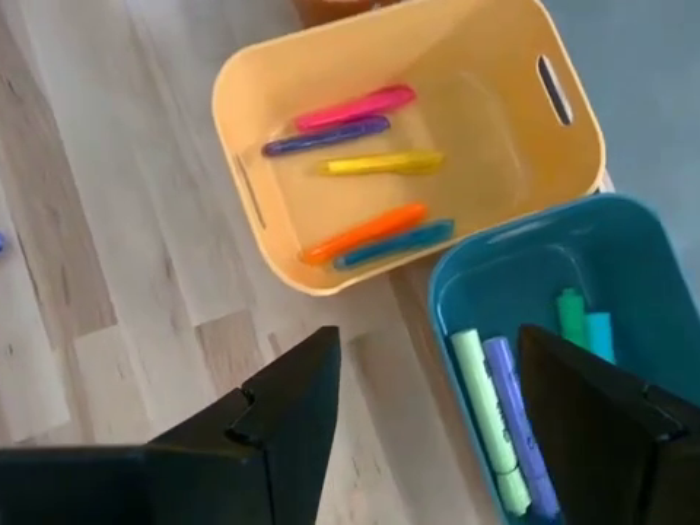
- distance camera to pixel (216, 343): 32cm
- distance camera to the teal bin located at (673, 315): 27cm
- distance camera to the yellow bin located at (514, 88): 32cm
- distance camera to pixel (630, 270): 29cm
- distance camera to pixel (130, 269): 33cm
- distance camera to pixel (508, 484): 29cm
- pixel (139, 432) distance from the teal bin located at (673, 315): 34cm
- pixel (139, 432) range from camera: 31cm
